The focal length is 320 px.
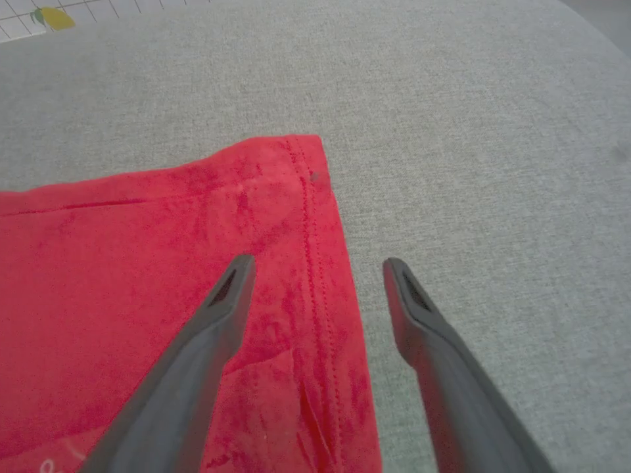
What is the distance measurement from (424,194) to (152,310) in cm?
13.2

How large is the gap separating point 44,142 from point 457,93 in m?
0.241

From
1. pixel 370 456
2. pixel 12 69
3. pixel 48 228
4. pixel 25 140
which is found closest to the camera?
pixel 370 456

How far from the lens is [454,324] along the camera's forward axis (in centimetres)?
13.0

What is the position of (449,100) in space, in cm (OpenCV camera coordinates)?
(7.9, -7.9, 19.2)

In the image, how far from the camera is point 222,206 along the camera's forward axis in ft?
0.481

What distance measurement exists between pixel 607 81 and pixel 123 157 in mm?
302

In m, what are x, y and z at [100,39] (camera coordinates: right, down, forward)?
(-0.162, -0.149, 0.236)

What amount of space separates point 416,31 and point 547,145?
0.400 feet

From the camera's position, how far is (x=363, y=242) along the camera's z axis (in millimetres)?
145

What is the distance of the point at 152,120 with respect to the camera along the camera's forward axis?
0.183 metres

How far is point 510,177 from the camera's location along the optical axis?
0.166 metres

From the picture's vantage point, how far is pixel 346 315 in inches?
5.03

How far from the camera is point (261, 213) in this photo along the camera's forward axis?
144mm

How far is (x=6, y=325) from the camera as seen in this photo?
4.98 inches

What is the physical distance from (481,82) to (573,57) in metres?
0.083

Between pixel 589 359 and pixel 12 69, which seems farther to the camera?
pixel 12 69

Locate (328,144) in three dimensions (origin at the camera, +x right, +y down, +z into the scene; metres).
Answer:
(0.007, -0.048, 0.172)

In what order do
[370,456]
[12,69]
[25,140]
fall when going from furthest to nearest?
1. [12,69]
2. [25,140]
3. [370,456]

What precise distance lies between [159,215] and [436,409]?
5.29 inches

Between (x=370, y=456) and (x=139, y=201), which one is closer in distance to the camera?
(x=370, y=456)

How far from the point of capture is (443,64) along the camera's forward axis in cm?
20.9

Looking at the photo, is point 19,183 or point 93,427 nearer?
point 93,427
